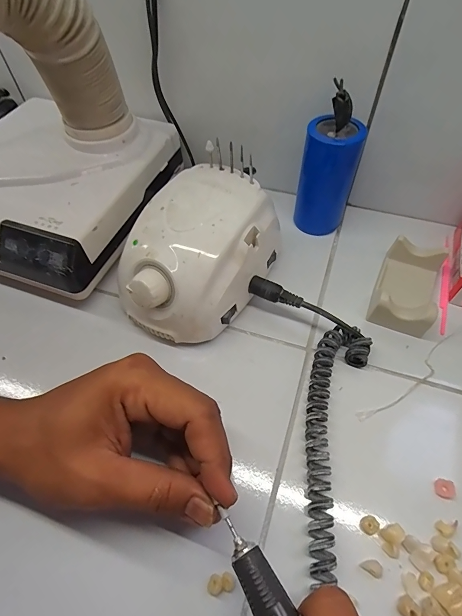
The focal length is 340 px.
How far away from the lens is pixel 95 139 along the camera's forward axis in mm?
316

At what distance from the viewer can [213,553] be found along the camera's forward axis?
213 mm

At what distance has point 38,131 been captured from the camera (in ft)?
1.157

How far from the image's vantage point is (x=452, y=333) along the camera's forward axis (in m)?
0.289

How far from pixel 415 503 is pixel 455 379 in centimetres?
10.2

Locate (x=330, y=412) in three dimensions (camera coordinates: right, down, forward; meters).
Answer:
(0.074, 0.077, 0.254)

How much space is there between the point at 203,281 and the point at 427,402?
19.2 cm

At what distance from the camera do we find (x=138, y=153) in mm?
339

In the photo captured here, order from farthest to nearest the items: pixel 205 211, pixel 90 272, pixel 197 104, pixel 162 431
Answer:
pixel 197 104, pixel 90 272, pixel 205 211, pixel 162 431

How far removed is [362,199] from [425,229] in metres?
0.072

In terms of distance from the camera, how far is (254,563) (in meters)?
0.168

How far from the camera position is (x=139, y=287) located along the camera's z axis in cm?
25.2

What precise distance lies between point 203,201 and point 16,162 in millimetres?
200

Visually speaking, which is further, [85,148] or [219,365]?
[85,148]

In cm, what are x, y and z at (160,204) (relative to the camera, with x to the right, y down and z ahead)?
(-5.7, -8.3, 27.7)

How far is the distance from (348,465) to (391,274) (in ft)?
0.587

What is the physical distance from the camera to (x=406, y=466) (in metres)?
0.238

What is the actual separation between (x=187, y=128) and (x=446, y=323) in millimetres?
336

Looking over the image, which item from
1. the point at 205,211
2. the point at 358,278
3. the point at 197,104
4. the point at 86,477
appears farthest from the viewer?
the point at 197,104

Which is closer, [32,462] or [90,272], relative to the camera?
[32,462]

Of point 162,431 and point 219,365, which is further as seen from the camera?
point 219,365

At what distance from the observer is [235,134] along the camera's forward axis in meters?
0.420

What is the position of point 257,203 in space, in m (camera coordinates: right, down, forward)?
(0.022, -0.085, 0.280)
